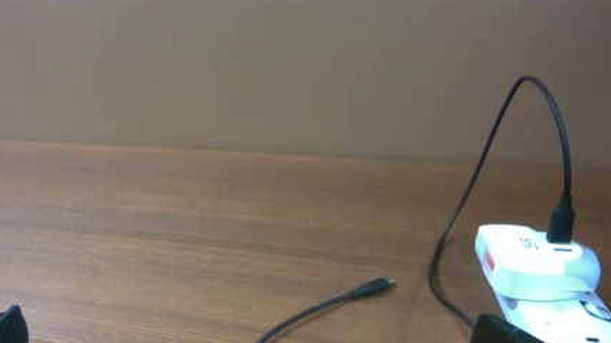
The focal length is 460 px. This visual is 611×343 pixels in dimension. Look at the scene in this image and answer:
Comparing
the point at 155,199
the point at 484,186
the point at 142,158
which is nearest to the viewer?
the point at 155,199

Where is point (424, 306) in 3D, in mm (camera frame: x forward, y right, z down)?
(375, 92, 106)

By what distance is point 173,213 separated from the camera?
0.495 metres

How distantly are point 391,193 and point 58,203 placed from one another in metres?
0.389

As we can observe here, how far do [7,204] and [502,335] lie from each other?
57.1 cm

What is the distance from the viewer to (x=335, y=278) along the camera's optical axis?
402 millimetres

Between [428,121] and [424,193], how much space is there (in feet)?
0.364

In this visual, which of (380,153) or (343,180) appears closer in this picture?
(343,180)

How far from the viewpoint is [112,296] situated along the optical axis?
0.371m

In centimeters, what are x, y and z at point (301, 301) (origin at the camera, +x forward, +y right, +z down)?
(37.5, -0.5, 10.5)

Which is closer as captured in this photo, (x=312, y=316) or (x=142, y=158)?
(x=312, y=316)

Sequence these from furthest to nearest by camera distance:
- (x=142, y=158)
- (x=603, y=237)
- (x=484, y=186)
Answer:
(x=142, y=158)
(x=484, y=186)
(x=603, y=237)

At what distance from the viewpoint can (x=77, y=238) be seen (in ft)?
1.462

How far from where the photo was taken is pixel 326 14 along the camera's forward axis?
56.1 centimetres

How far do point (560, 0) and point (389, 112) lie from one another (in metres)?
0.216

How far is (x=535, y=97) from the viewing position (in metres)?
0.580

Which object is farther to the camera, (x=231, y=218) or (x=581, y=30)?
(x=581, y=30)

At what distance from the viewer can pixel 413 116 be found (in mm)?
606

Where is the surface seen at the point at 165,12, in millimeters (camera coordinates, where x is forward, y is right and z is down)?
(580, -183, -208)

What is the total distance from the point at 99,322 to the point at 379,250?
0.252m

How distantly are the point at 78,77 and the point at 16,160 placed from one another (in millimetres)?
152

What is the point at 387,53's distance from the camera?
1.885 feet

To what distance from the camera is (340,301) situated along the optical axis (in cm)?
37.6
